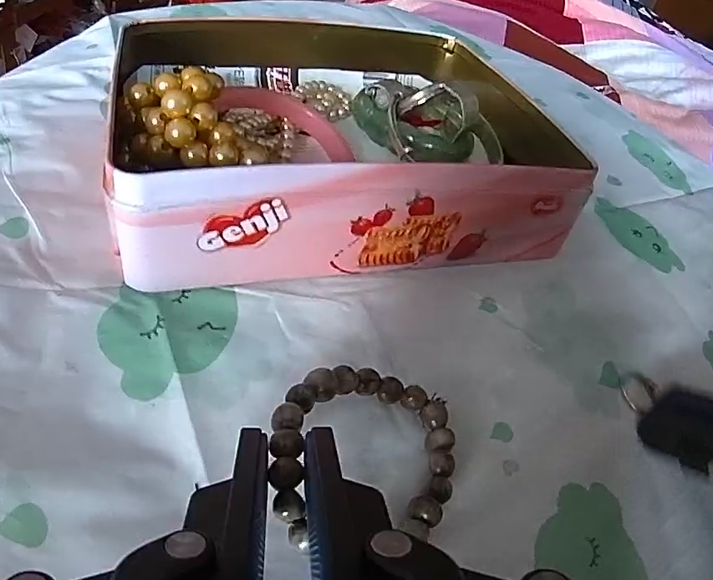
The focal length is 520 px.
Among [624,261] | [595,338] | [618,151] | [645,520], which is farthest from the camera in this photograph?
[618,151]

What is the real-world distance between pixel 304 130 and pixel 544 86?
247 millimetres

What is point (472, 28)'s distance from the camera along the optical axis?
600mm

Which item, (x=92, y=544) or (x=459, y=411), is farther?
(x=459, y=411)

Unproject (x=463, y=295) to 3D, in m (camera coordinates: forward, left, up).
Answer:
(0.199, -0.042, -0.002)

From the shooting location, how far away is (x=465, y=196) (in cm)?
18.3

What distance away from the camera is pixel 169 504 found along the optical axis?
0.381 feet

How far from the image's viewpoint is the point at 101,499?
109 millimetres

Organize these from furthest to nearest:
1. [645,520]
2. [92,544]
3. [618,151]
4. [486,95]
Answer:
[618,151] → [486,95] → [645,520] → [92,544]

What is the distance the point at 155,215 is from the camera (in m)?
0.144

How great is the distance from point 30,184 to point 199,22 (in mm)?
125

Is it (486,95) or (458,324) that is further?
(486,95)

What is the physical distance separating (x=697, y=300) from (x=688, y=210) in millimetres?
97

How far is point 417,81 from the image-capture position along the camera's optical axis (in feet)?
1.018

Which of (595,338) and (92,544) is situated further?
(595,338)

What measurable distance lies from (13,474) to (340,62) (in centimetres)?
26.9

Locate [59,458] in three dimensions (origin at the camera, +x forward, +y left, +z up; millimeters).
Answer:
(113, 76, -44)

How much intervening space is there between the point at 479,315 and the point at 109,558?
0.150 meters

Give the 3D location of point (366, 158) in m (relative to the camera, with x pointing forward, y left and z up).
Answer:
(0.250, -0.006, 0.065)

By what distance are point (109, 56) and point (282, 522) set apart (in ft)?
0.906

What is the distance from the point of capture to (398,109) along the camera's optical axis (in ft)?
0.804

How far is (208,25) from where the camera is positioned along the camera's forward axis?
0.787 ft

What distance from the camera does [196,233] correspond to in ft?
0.508
